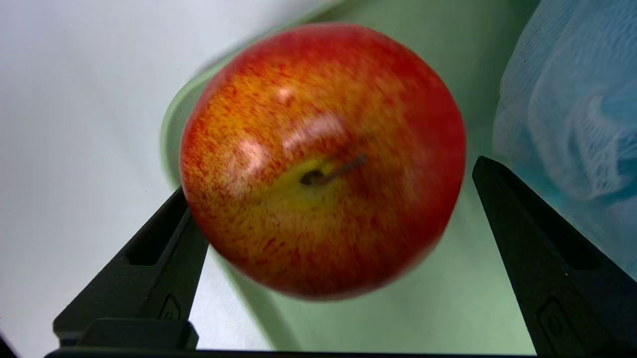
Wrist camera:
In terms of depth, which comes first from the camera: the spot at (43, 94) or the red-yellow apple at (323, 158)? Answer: It looks like the red-yellow apple at (323, 158) is nearer.
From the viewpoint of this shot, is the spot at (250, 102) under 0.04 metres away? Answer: No.
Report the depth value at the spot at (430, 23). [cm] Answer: It's about 12 centimetres away.
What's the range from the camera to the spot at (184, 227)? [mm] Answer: Its depth is about 82 millimetres.
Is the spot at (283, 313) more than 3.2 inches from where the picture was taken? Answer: Yes.
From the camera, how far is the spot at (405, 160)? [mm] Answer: Around 66 millimetres.
